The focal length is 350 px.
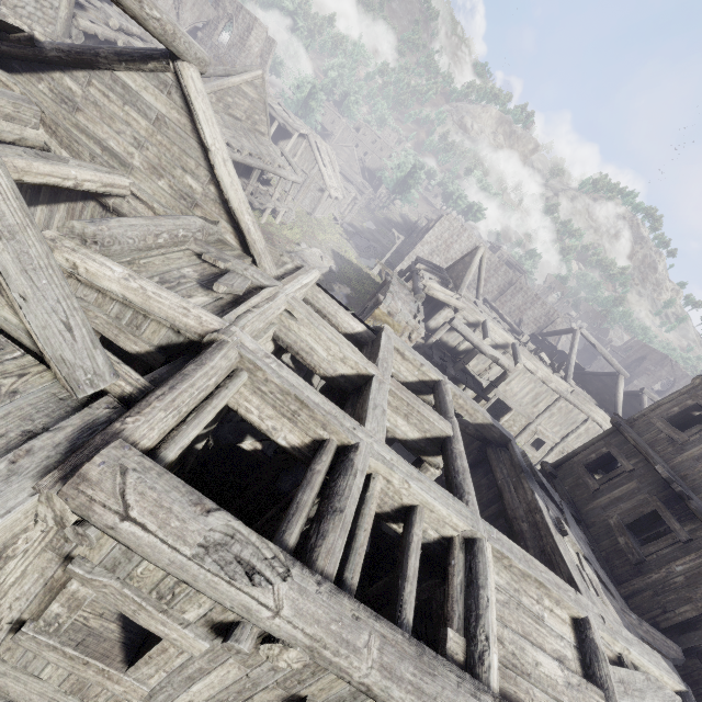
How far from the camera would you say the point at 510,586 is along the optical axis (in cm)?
489

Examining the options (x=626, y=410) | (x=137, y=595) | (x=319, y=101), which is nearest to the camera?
(x=137, y=595)

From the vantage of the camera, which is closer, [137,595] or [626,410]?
[137,595]

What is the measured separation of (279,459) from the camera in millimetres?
7641

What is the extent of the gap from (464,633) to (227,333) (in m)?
4.54

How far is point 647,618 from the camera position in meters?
7.99

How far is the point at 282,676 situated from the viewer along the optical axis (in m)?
3.12

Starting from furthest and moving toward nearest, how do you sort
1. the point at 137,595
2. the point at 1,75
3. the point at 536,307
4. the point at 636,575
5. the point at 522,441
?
1. the point at 536,307
2. the point at 522,441
3. the point at 636,575
4. the point at 1,75
5. the point at 137,595

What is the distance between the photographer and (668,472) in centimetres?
966

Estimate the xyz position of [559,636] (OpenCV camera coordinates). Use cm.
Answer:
(291, 398, 489)

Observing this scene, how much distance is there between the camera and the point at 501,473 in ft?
28.6

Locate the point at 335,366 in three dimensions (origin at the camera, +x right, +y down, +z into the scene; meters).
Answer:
(-0.30, 0.30, 6.67)

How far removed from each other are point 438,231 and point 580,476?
27.6 m

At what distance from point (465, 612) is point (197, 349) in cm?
465

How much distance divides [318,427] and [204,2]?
48.1 metres

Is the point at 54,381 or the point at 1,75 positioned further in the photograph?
the point at 1,75

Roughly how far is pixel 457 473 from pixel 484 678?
2.71 m

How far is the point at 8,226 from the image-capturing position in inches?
115

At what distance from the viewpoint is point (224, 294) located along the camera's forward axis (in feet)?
18.4

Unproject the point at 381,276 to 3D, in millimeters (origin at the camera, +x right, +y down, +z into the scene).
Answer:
(3268, -8022, 38031)

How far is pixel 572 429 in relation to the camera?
75.3ft

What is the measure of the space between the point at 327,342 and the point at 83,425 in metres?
4.01

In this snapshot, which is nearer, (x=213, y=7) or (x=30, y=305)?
(x=30, y=305)
